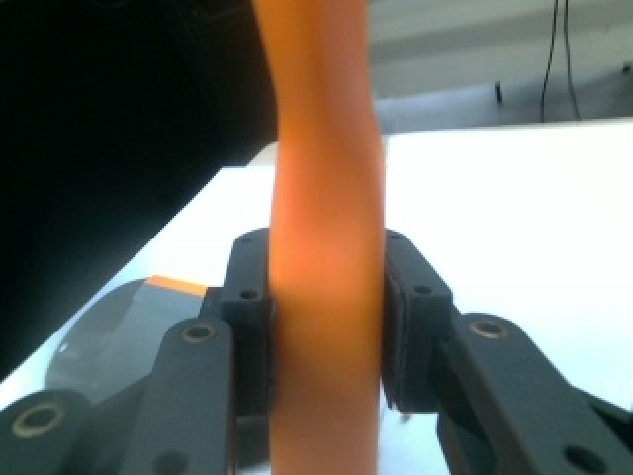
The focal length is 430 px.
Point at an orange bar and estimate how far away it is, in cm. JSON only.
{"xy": [327, 220], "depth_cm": 8.0}
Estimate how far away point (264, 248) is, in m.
0.098
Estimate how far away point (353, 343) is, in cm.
8.3
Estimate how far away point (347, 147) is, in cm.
7.9
